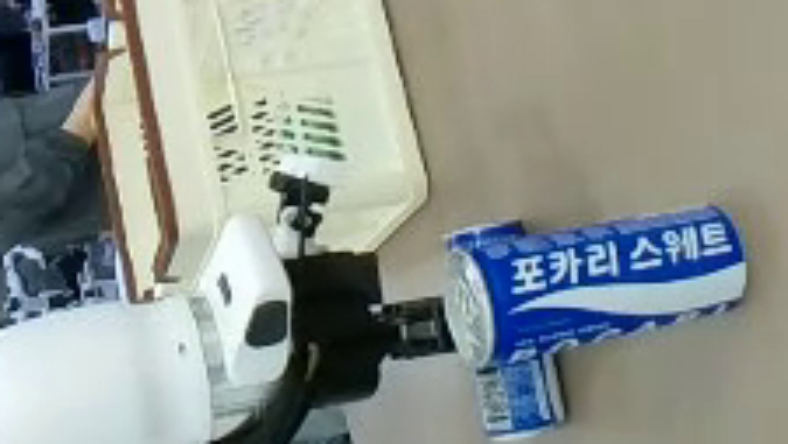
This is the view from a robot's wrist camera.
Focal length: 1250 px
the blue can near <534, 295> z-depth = 54.2 centimetres
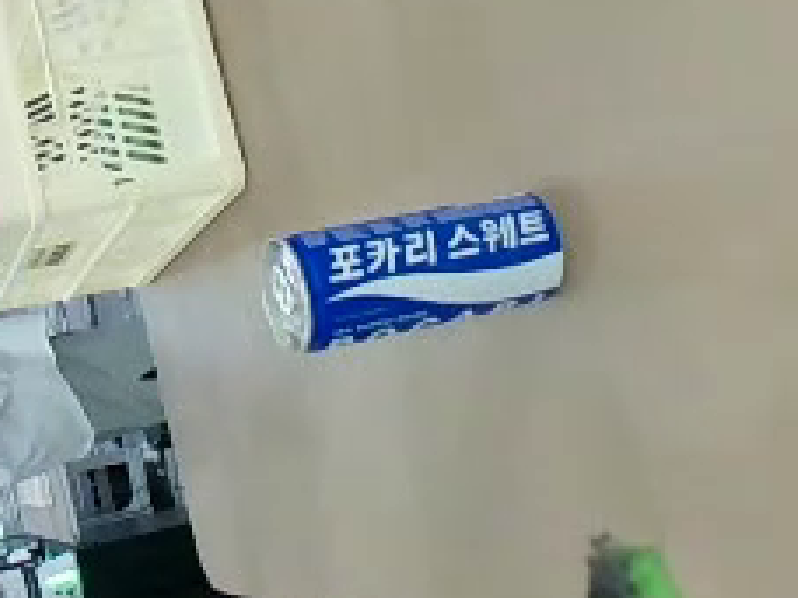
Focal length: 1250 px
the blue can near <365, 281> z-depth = 54.1 centimetres
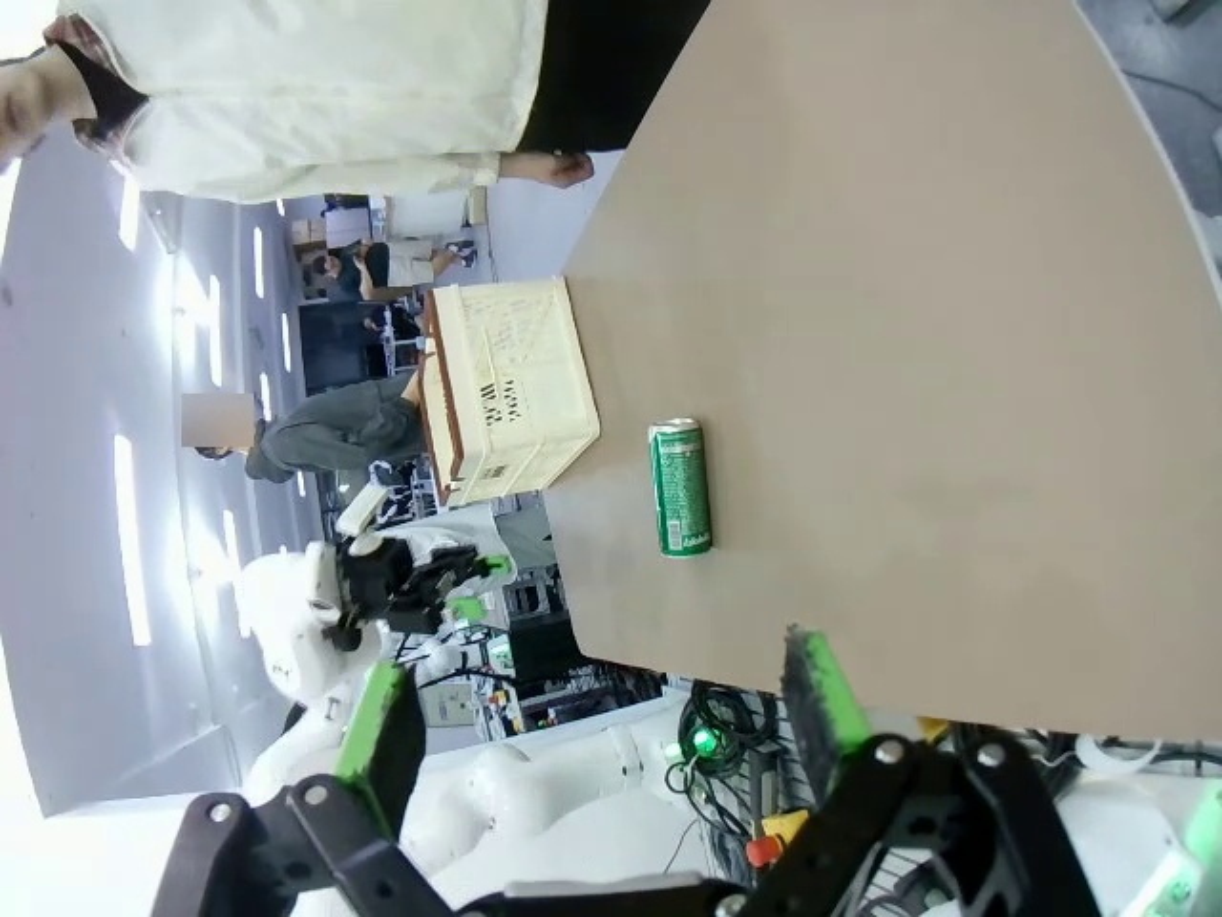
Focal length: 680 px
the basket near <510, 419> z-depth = 91.5 centimetres
